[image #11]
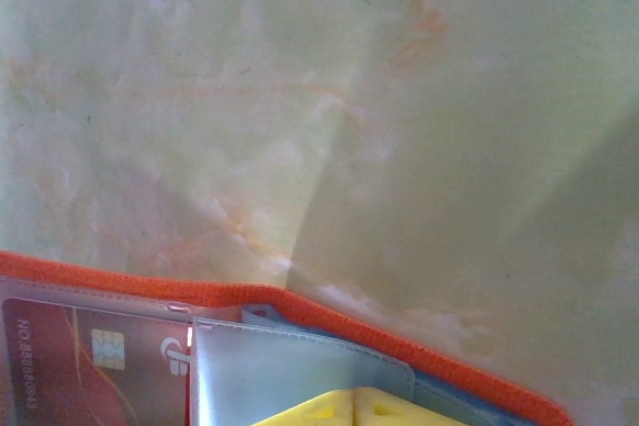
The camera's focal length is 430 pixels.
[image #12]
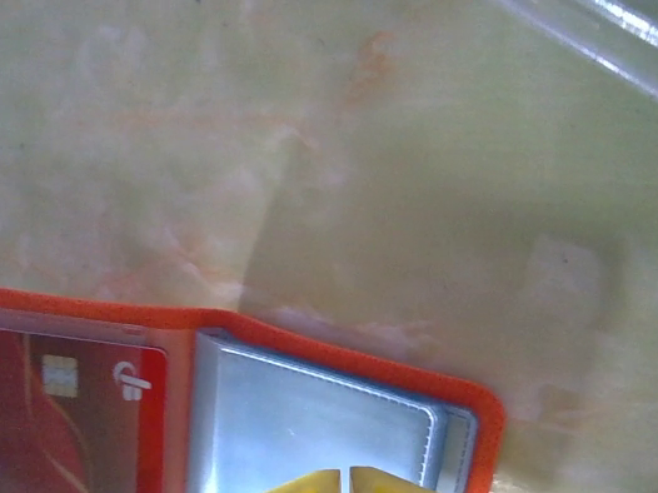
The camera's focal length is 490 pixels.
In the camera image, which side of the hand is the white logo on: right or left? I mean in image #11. Left.
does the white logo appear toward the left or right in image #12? Left.
